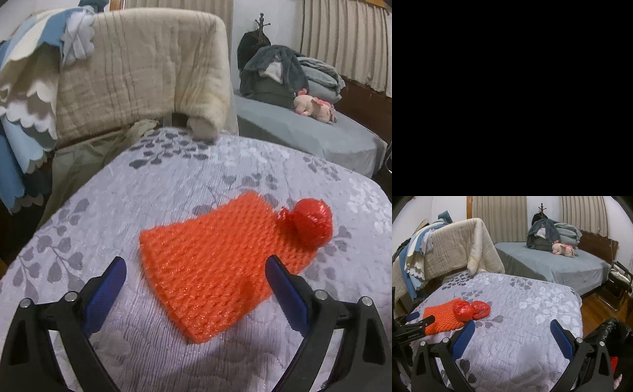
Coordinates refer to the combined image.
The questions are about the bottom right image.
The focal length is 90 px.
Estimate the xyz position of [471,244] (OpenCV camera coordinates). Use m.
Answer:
(-0.215, -0.258, 0.404)

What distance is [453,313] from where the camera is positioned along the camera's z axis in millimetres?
209

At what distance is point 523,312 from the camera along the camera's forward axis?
0.23 metres

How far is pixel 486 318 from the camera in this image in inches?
8.64

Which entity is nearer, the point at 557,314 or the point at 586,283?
the point at 557,314

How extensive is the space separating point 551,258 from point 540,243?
59.1cm

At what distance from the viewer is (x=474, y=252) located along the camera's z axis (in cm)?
37.1

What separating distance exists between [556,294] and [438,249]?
57.8 cm

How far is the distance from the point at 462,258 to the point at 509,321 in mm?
438

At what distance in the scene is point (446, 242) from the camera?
0.34 metres

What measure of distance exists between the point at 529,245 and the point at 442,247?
4.040 ft

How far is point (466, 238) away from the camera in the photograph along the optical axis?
1.242 ft

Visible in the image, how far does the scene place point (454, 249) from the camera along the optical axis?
1.252ft

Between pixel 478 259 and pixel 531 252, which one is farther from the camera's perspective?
pixel 531 252

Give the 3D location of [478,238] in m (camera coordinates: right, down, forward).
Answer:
(-0.160, -0.260, 0.365)

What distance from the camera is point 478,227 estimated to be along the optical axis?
0.35 meters

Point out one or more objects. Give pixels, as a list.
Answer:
- black bag (610, 332)

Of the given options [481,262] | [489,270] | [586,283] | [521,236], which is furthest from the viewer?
[521,236]
